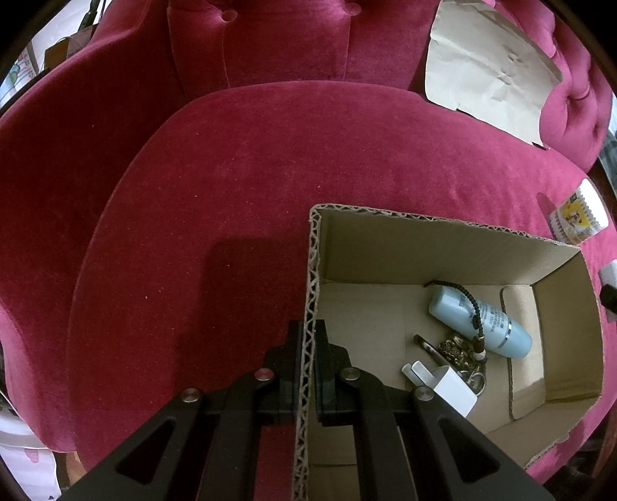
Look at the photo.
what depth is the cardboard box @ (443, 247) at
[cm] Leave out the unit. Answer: 9.9
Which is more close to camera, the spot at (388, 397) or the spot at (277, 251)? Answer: spot at (388, 397)
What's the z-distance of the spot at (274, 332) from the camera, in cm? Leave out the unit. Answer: 13.1
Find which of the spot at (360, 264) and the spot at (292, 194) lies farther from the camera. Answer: spot at (292, 194)
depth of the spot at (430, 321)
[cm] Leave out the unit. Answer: 13.0
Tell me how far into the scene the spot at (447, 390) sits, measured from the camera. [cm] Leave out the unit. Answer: 9.0
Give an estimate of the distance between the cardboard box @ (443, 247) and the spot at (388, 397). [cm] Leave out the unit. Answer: 7.3
